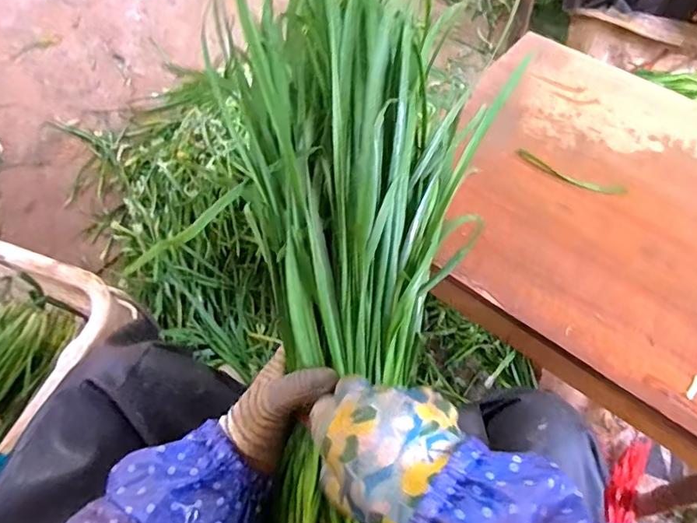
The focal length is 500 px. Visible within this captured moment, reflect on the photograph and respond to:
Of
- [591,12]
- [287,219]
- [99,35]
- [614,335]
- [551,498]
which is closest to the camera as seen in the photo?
[551,498]

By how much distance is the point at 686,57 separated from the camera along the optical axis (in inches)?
42.85

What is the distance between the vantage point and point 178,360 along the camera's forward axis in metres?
0.532

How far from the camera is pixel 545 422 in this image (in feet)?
1.458

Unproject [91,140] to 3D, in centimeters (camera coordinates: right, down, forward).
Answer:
(-59.2, -28.3, 121.8)

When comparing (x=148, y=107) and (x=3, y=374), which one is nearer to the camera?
(x=3, y=374)

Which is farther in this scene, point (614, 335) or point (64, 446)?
point (614, 335)

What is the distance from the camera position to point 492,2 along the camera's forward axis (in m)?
1.415

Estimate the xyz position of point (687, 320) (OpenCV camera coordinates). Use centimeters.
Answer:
(37.0, 6.4, 51.9)

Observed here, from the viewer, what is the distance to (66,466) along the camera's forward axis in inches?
17.17

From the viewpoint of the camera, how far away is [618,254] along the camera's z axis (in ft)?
1.851

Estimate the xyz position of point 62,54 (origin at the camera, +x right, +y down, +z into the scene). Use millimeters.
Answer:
(-743, -546, 1375)

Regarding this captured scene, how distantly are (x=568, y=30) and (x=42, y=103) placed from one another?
130.3 centimetres

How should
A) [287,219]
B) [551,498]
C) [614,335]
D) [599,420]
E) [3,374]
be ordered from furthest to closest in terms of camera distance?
[599,420], [3,374], [614,335], [287,219], [551,498]

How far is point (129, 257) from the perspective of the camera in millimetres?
936

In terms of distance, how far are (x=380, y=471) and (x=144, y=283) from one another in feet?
2.488

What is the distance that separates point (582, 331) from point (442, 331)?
0.433 m

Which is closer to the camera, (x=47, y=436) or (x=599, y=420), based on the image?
(x=47, y=436)

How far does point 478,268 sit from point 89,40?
1.331m

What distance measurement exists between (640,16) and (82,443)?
1282mm

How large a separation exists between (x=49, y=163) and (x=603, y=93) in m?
1.159

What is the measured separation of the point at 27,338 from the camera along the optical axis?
2.286 feet

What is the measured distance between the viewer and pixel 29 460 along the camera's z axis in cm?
43.2
